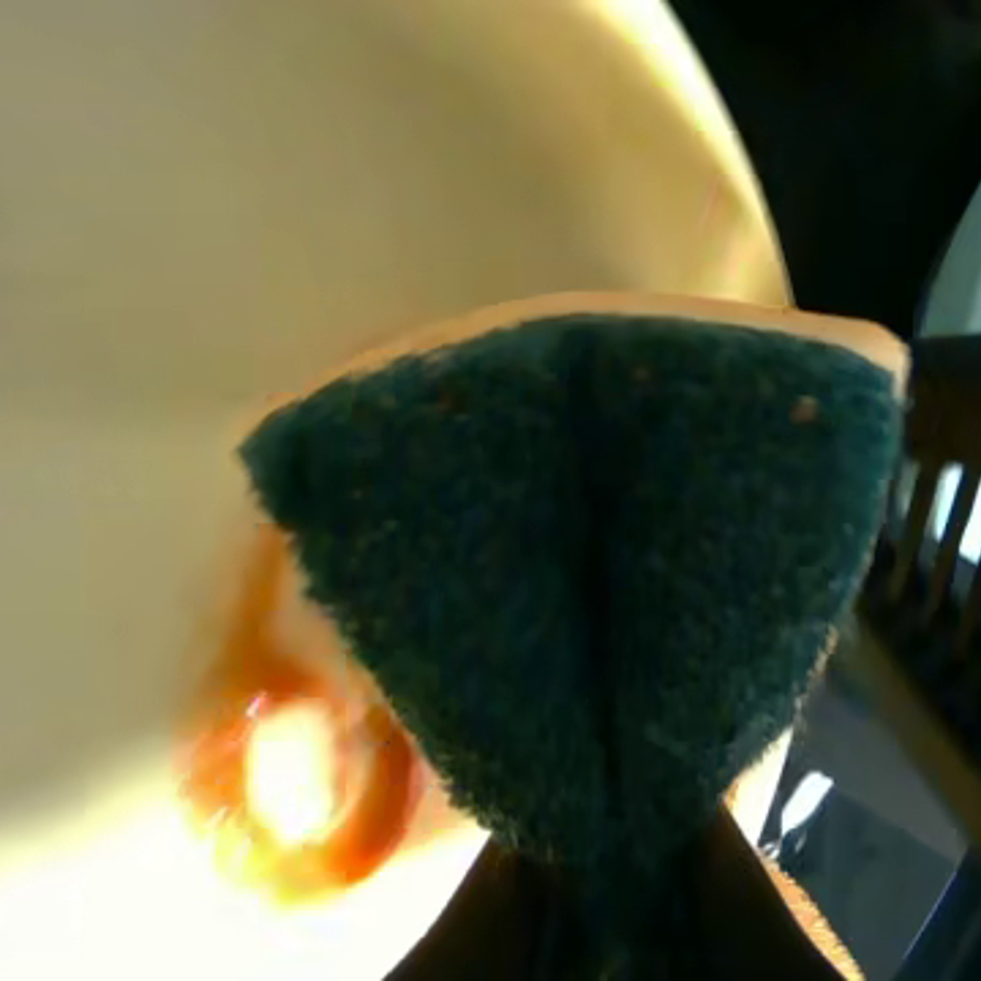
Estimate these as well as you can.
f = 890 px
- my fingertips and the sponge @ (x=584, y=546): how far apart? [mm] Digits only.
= 39
